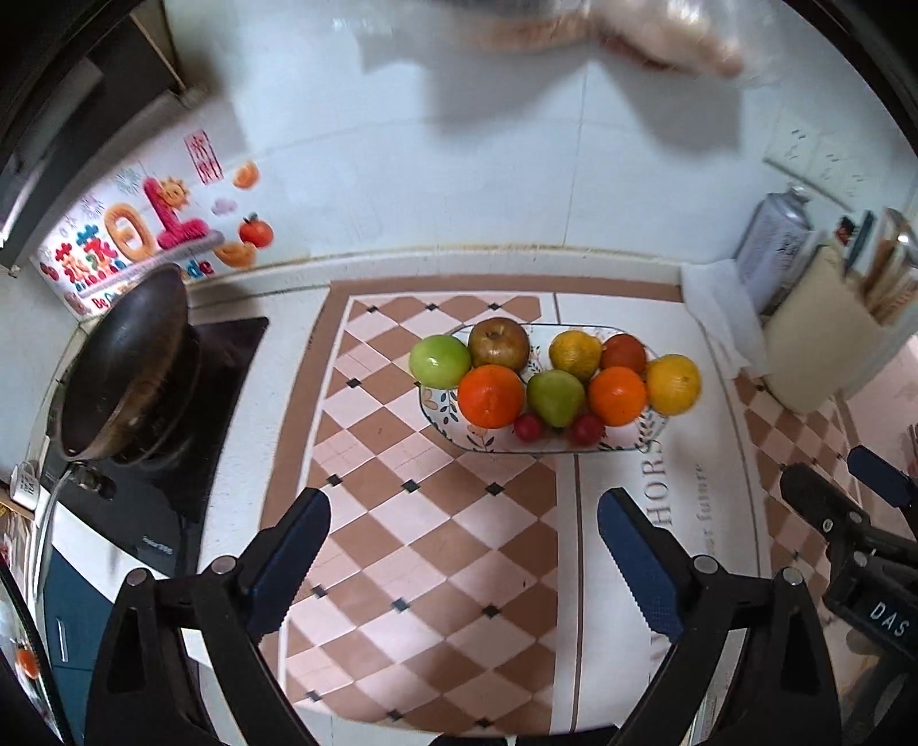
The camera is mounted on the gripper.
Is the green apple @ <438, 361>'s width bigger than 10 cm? no
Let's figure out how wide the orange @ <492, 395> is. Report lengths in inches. 2.5 in
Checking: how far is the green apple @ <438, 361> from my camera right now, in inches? 13.2 in
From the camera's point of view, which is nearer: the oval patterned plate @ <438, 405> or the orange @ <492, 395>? the orange
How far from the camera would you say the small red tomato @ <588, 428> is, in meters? 0.319 m
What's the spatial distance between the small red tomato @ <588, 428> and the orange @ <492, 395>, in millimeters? 98 mm
